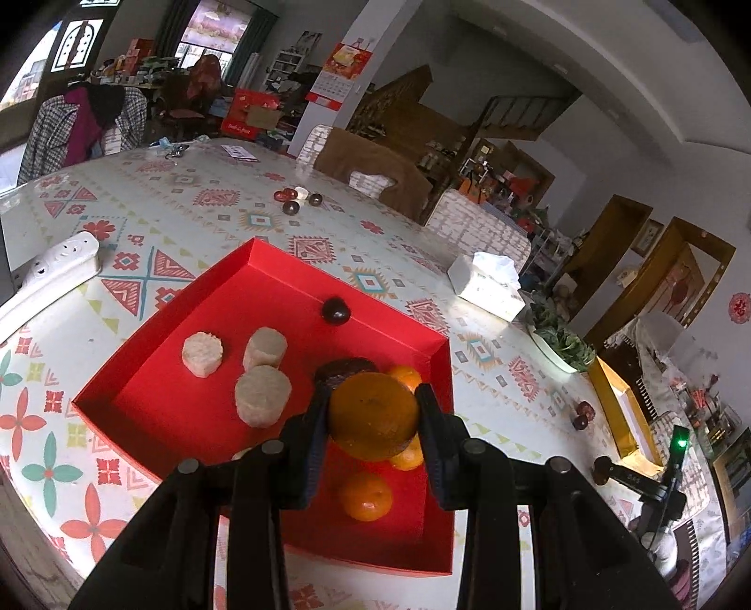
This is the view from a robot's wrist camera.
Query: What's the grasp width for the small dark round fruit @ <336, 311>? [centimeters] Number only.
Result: 2.6
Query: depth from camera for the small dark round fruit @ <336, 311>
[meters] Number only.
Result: 0.266
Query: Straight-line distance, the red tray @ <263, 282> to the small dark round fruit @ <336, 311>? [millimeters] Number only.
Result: 81
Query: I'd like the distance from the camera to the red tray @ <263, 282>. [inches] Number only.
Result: 10.7
